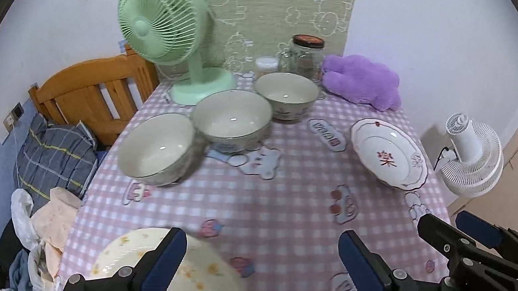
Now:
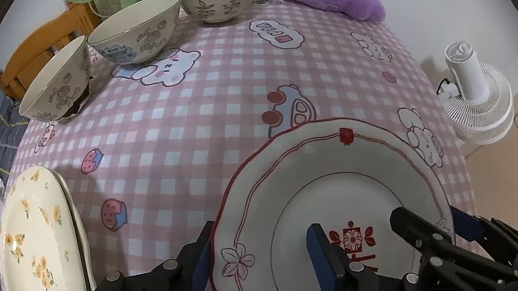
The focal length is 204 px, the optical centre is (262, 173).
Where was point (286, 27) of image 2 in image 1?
[334, 129]
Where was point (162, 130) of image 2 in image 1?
[270, 214]
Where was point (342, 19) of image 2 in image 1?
[369, 113]
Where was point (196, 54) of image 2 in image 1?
[278, 152]
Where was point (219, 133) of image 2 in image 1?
[307, 218]
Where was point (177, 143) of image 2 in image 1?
[283, 223]
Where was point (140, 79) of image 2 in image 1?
[237, 167]
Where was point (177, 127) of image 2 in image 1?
[280, 213]
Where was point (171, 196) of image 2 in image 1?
[284, 256]
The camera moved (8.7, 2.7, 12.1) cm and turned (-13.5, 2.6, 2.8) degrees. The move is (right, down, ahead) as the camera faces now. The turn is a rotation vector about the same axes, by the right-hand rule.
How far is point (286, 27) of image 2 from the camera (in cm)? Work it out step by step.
In image 1: (334, 129)
Lens distortion: too large to triangulate
Depth ≈ 23.9 cm
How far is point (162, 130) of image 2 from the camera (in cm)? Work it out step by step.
In image 1: (270, 214)
Lens distortion: too large to triangulate
Depth ≈ 15.8 cm
